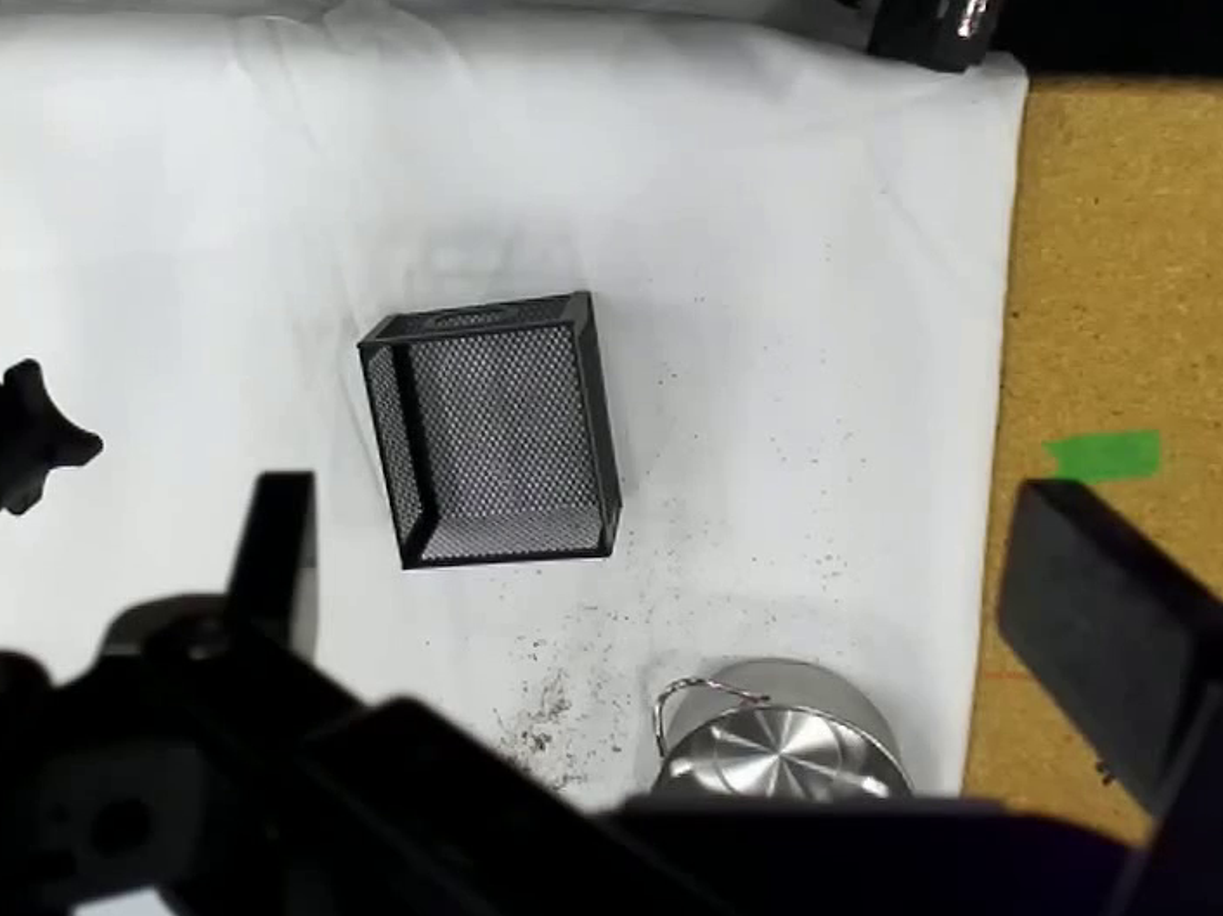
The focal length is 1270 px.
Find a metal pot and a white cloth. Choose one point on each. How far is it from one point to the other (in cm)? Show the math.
Metal pot: pixel (773, 729), depth ≈ 61.3 cm
White cloth: pixel (227, 149), depth ≈ 63.7 cm
Offset across the image ≈ 39.0 cm
Depth offset = 63.7 − 61.3 = 2.4 cm
Total distance = √(offset across the image² + depth offset²) = √(39.0² + 2.4²) = 39.1 cm
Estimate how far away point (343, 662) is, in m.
0.703
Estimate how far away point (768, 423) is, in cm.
60.9
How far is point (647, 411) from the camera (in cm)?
62.3
